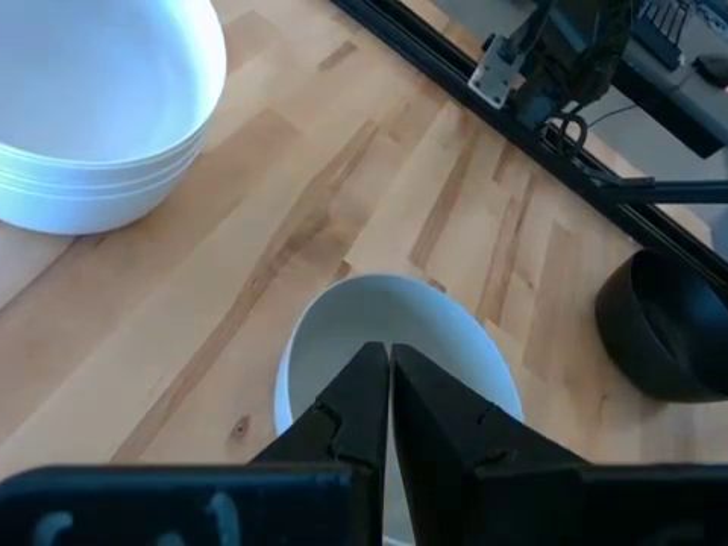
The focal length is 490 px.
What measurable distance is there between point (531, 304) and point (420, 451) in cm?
41.9

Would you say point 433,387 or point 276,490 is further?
point 433,387

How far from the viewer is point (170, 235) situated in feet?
1.057

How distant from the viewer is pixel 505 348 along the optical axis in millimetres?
422

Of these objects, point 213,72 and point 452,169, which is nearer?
point 213,72

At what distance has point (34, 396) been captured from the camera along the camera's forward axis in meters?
0.239

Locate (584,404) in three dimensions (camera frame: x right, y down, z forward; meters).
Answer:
(0.192, 0.115, 0.433)

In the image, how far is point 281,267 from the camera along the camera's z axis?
352 mm

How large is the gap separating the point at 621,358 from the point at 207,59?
0.440 metres

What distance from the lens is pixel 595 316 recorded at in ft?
1.661

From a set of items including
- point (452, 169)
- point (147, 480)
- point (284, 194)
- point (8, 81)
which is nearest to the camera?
point (147, 480)

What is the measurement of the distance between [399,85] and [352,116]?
0.105 m

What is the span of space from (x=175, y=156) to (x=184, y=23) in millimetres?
94

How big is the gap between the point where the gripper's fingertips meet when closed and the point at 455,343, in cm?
24.0

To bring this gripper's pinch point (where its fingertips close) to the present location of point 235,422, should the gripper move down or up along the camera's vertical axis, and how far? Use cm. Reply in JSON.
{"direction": "down", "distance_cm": 6.7}

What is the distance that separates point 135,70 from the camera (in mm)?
304

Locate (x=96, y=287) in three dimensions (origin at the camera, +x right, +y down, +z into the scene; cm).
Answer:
(-15.8, 0.9, 28.1)

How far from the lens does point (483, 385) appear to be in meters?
0.332

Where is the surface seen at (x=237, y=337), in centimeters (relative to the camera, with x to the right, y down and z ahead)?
(-8.1, 4.1, 30.9)

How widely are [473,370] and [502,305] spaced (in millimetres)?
129

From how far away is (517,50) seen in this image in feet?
2.282

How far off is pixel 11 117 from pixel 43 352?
0.470ft

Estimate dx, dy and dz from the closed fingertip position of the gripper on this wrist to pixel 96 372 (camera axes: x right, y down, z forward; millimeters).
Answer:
(-151, 34, 149)

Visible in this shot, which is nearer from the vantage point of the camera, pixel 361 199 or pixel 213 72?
pixel 213 72

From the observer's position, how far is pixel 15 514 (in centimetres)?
3.4

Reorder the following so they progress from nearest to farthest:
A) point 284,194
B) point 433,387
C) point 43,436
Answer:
point 433,387, point 43,436, point 284,194

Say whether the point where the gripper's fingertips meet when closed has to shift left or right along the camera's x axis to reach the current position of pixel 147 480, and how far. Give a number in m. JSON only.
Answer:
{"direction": "left", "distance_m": 0.021}
